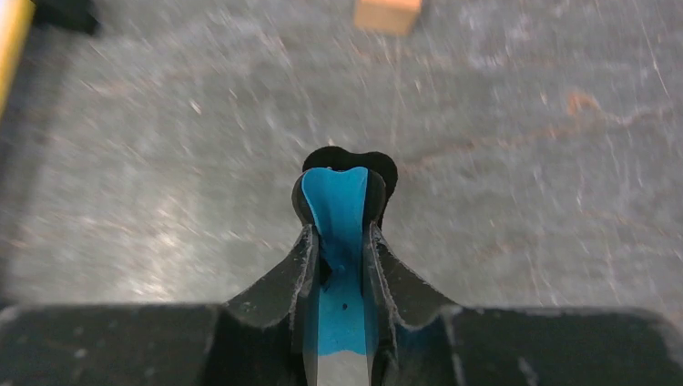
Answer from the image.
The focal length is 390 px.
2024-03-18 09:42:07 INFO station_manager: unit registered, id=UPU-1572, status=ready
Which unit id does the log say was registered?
UPU-1572
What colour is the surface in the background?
Mottled grey
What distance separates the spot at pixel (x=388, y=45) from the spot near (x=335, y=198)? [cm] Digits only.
11.8
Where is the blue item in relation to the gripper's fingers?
It is between the two gripper fingers.
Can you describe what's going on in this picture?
A dark gripper is seen from above, with a blue and black object between its fingers. Below is a grey, marbled surface with pale streaks and a few brownish veins. A small orange-brown block is partly visible at the top, and something yellow and black shows at the upper left.
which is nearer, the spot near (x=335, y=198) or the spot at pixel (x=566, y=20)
spot near (x=335, y=198)
